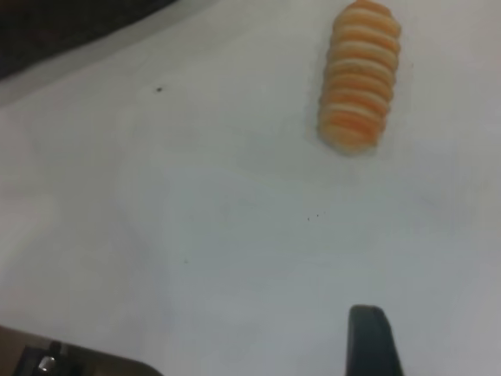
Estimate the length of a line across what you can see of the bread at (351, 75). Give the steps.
Real span ≈ 6.3 cm
Opposite edges: (324, 71), (394, 83)
Span in the image = √((394 - 324)² + (83 - 71)²) = 71 px
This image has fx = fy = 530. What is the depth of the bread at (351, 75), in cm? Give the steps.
Depth = focal length × real span / span in the image = 530 × 6.3 / 71 = 47.0 cm
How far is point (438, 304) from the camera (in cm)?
43.2
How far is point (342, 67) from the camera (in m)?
0.46
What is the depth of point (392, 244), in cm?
45.0
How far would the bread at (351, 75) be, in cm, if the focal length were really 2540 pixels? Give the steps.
Depth = focal length × real span / span in the image = 2540 × 6.3 / 71 = 225.4 cm
